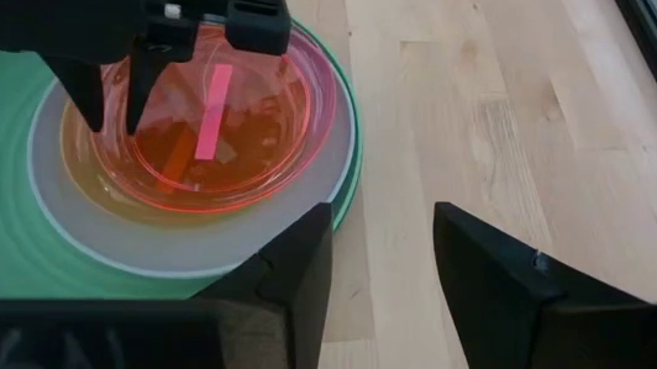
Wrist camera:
### how much to move the arm left or right and up or down so it lines up with the light green plate at column 15, row 258
left: 19.7cm, then down: 8.2cm

### How far away along the pointing direction is the light green plate at column 15, row 258 from the gripper fingertips?
9.2cm

